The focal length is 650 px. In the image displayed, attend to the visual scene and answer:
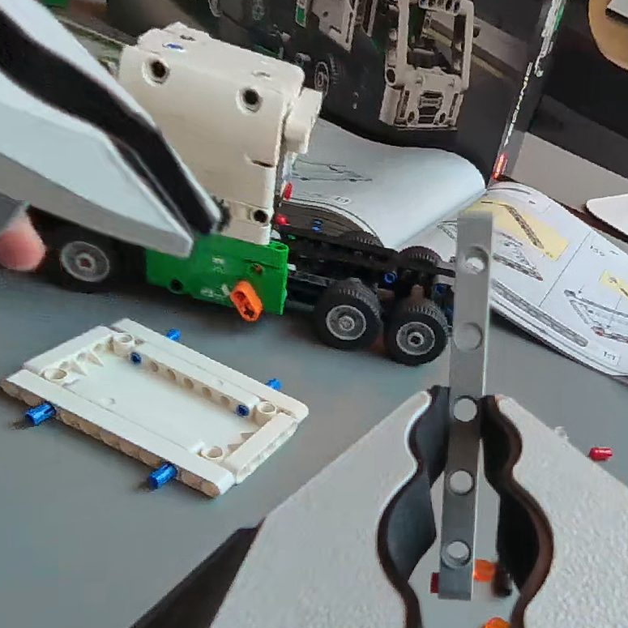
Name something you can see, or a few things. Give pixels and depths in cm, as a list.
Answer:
- grey beam (467,332): 14.2 cm

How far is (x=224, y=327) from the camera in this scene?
0.32m

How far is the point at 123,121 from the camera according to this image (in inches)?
7.09

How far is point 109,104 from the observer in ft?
0.59

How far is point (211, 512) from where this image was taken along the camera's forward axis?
0.728ft
